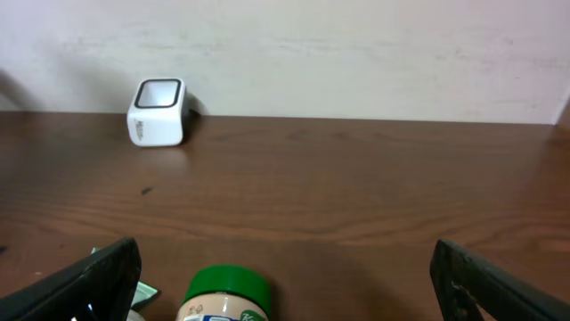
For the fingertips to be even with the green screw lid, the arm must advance 7.9 cm.
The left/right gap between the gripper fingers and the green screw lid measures 3.7 cm to the left.
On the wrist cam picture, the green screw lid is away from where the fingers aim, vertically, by 9.2 cm down.
